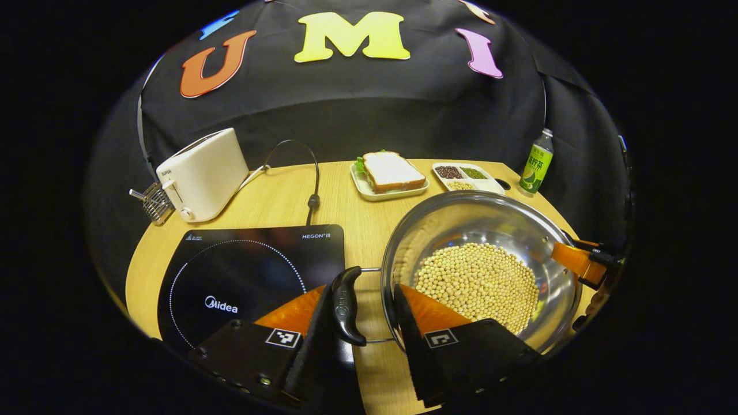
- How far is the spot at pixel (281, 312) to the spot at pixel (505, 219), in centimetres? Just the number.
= 28.2
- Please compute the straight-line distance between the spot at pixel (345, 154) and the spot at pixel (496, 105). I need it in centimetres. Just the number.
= 59.4
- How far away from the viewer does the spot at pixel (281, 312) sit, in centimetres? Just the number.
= 9.2
